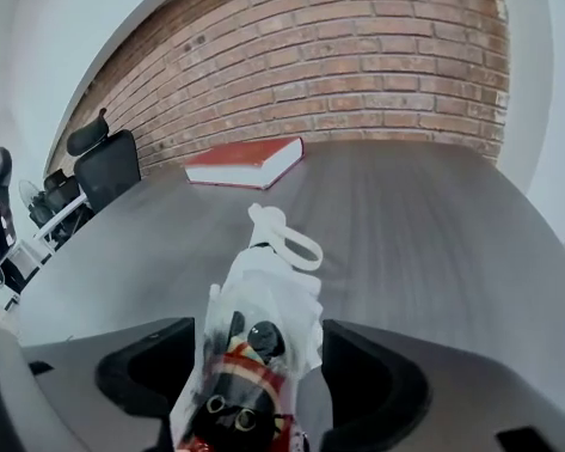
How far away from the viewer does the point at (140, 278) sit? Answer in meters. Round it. ~0.21 m
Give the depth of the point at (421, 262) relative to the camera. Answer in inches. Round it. ~6 in
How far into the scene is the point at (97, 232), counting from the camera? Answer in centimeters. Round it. ~37 cm
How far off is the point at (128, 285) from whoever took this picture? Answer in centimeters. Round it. ~20 cm
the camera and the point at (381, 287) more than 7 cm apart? yep
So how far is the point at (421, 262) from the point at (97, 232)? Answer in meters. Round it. ~0.72 m
